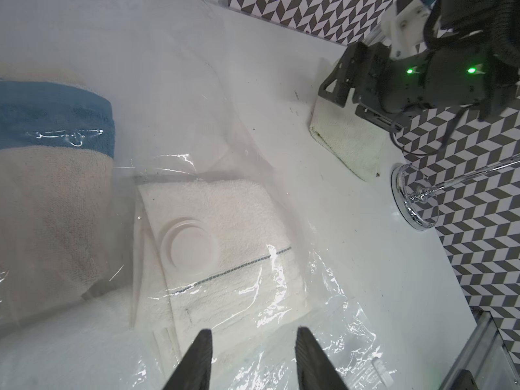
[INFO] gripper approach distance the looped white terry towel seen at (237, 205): 16 cm.
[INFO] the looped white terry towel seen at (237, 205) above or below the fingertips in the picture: Above.
